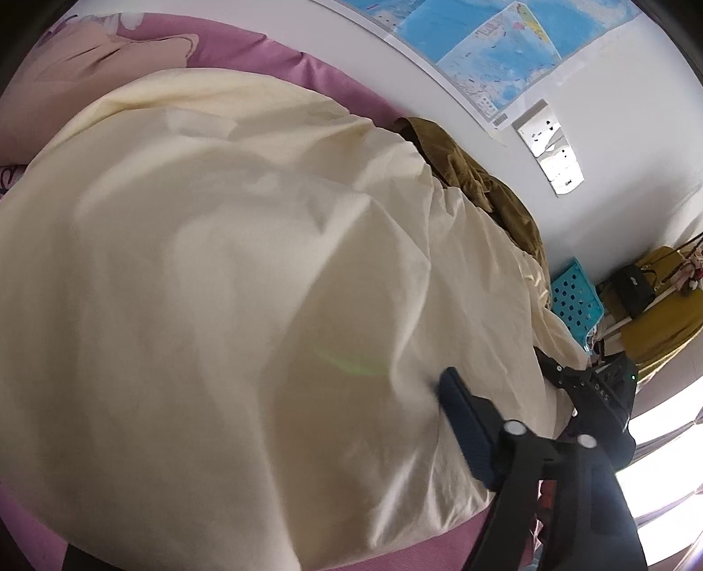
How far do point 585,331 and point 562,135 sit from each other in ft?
1.789

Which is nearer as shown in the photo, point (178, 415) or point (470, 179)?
point (178, 415)

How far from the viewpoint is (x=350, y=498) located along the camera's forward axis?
0.219 feet

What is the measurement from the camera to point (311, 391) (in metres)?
0.081

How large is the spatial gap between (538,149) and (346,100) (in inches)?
13.64

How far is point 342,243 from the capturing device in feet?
0.357

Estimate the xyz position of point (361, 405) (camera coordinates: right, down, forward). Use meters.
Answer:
(0.003, 0.039, 0.084)

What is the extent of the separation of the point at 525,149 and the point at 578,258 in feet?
1.700

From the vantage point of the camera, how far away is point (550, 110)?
290 millimetres

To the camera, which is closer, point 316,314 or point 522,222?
point 316,314

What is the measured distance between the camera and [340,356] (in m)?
0.089

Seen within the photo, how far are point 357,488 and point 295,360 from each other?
4.7cm

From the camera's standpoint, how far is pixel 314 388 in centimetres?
8.2

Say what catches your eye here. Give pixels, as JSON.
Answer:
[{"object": "cream garment", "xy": [227, 281]}]

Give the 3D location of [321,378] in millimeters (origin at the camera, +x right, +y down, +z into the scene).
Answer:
(-10, 30, 84)

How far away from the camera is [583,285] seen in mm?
599

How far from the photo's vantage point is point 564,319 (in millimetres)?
637
